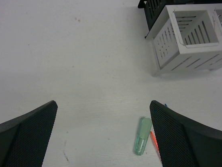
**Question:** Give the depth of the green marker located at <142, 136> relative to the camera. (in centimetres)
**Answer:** 34.8cm.

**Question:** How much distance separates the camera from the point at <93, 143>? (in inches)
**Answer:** Its depth is about 13.5in.

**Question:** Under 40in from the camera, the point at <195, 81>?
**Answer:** Yes

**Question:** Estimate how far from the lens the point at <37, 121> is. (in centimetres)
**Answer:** Roughly 11.1cm.

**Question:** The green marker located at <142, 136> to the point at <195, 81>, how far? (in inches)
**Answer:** Around 8.2in.

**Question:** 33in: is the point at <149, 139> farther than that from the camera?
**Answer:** No

